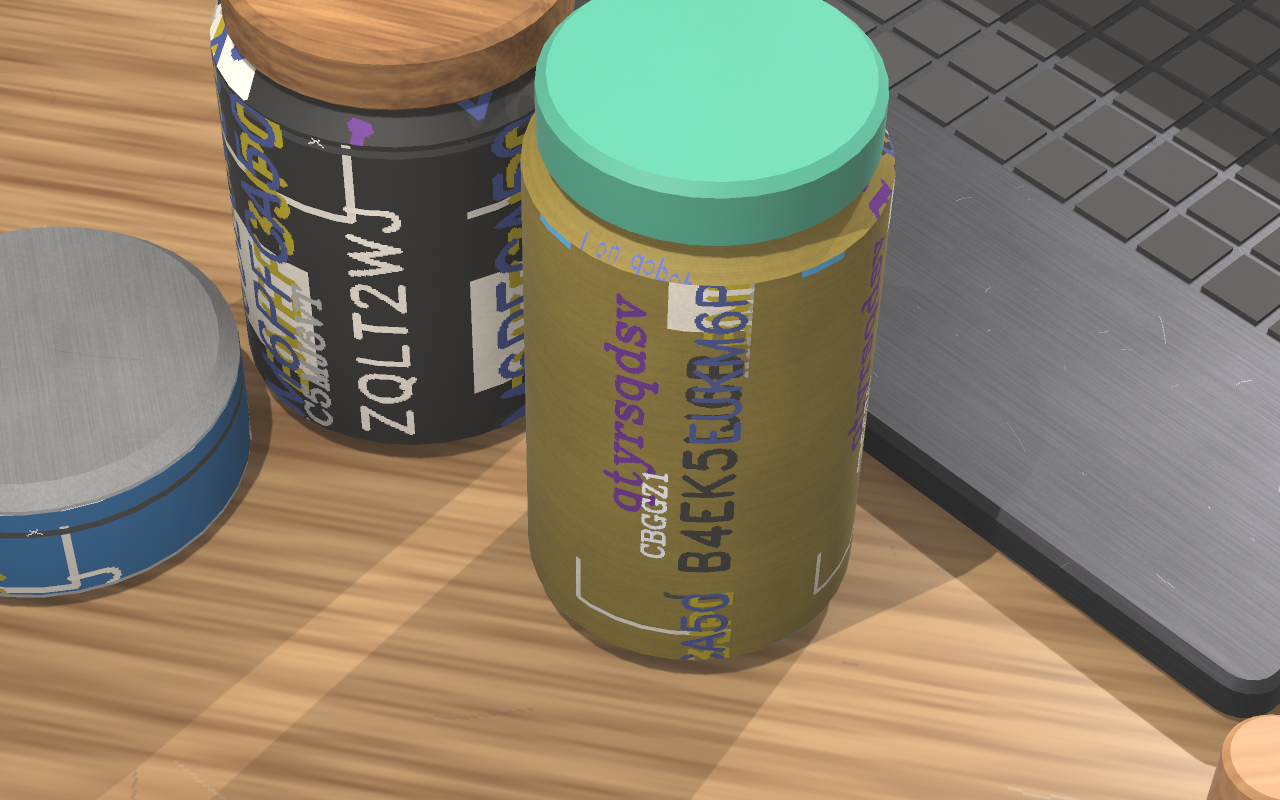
Now find how far the jar at (x=700, y=314) is from the surface at (x=724, y=406). Answer in a sentence.
Answer: The distance from the surface at (x=724, y=406) to the jar at (x=700, y=314) is 2.4 centimeters.
Compute the depth of the jar at (x=700, y=314) in camera coordinates. Answer in a sentence.
Answer: The camera is separated from the jar at (x=700, y=314) by 45.6 centimeters.
Depth estimate for the surface at (x=134, y=797), please. Answer in a sentence.
Answer: Relative to the camera, the surface at (x=134, y=797) sits at a depth of 50.8 centimeters.
Camera distance of the surface at (x=205, y=397)? Answer in a sentence.
Answer: The surface at (x=205, y=397) appears at a camera distance of 53.7 centimeters.
Based on this photo, what's the distance between the surface at (x=1184, y=291) and the surface at (x=134, y=797)? Answer in a sentence.
Answer: The vector from the surface at (x=1184, y=291) to the surface at (x=134, y=797) has a length of 26.4 centimeters.
Give the 3D distance separating the surface at (x=205, y=397) and the surface at (x=544, y=337). Answer in a sentence.
Answer: The distance from the surface at (x=205, y=397) to the surface at (x=544, y=337) is 9.0 centimeters.
the depth at the surface at (x=255, y=35)? Answer in a sentence.
Answer: The depth of the surface at (x=255, y=35) is 50.3 centimeters.
